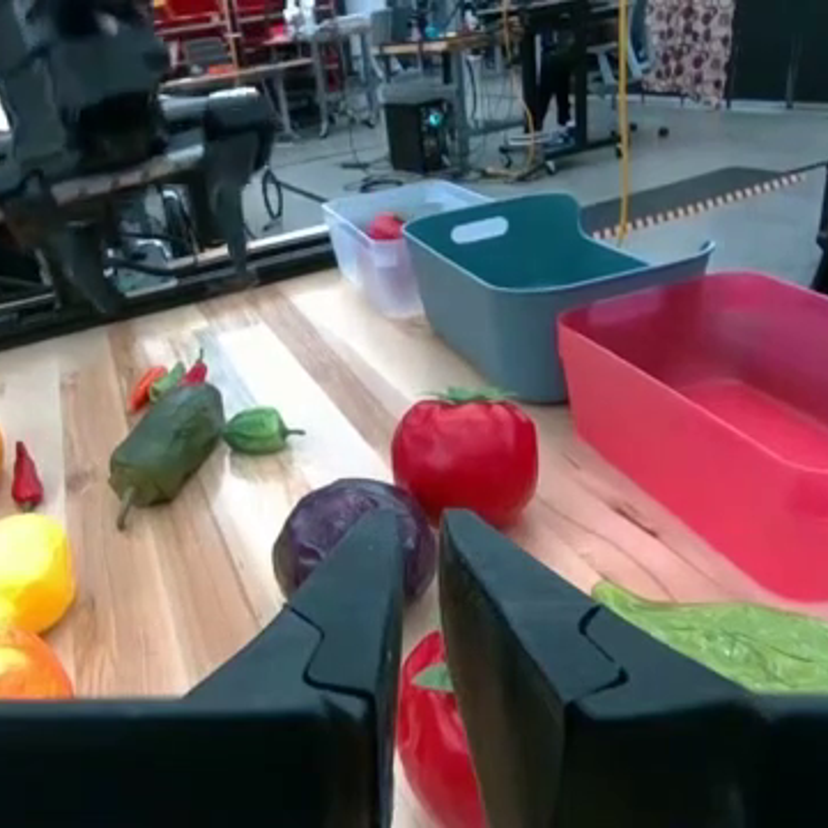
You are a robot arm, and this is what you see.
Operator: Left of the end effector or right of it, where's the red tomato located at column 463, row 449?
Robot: right
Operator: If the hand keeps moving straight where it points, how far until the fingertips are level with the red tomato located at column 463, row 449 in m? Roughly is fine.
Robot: 0.20
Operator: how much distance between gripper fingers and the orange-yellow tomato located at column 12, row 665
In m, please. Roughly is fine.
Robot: 0.19
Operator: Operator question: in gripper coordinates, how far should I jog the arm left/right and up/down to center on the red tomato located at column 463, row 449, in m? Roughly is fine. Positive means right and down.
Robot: (0.04, 0.07)
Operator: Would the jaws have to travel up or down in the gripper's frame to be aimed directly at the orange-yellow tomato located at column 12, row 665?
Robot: down
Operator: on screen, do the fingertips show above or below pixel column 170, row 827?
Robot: above
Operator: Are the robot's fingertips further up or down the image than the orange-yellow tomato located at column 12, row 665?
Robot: up
